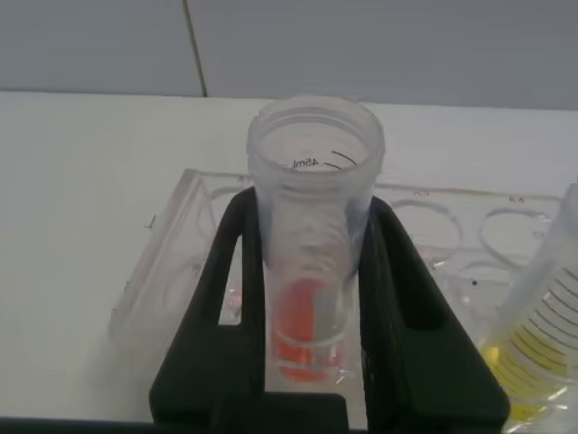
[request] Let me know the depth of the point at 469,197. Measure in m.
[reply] 0.258
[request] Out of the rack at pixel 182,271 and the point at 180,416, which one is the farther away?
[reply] rack at pixel 182,271
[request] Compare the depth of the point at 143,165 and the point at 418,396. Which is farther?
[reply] point at 143,165
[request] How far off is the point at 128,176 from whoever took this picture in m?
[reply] 0.287
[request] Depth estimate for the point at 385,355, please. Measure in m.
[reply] 0.079
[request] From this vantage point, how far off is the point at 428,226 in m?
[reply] 0.242
